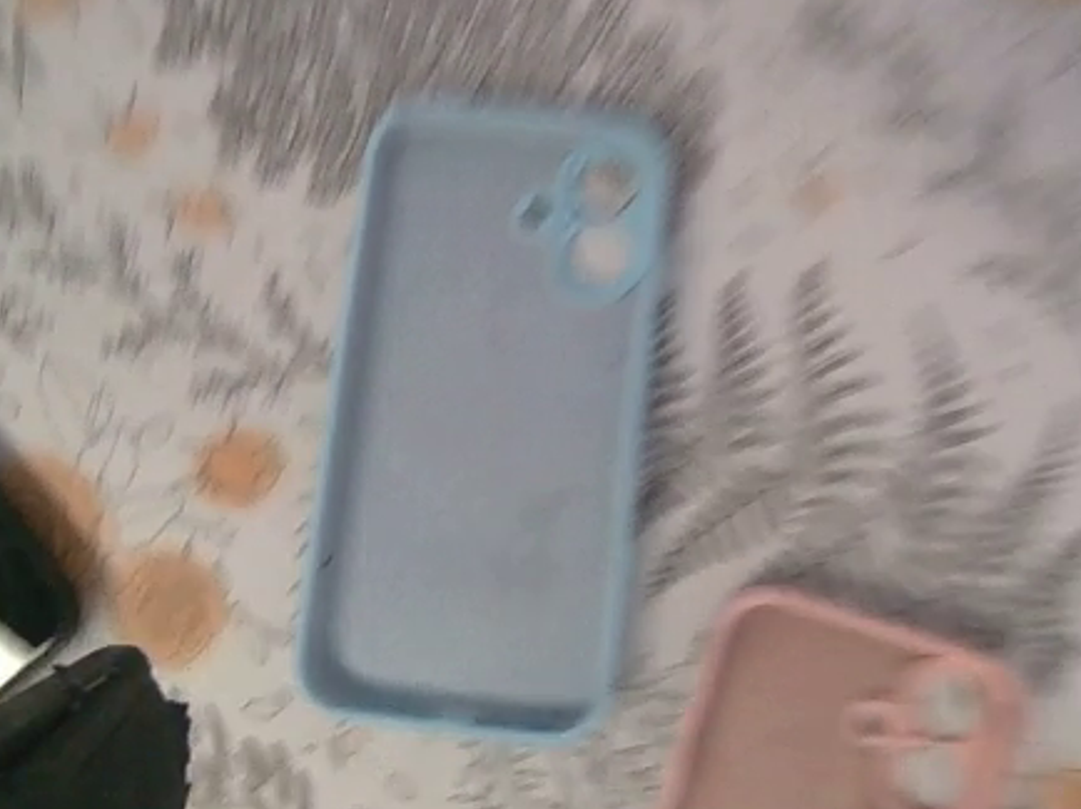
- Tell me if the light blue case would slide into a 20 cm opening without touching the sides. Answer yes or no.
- Yes
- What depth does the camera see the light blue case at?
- It's 26.5 cm away.
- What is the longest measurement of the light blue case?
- Approximately 15.6 cm.
